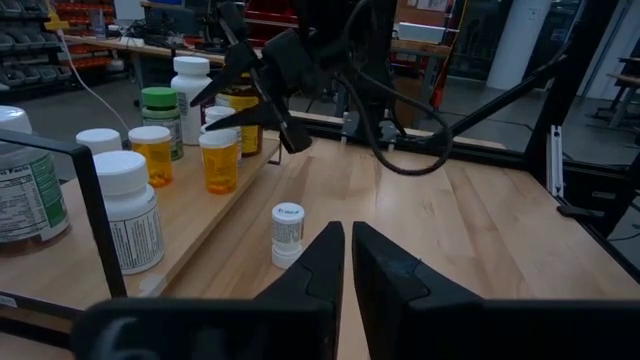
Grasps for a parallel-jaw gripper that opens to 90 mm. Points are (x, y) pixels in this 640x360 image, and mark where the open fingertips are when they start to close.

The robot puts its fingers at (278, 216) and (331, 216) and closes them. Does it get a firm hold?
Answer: No

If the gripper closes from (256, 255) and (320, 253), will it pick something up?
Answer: No

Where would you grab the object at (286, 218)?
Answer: [[262, 233], [312, 235]]

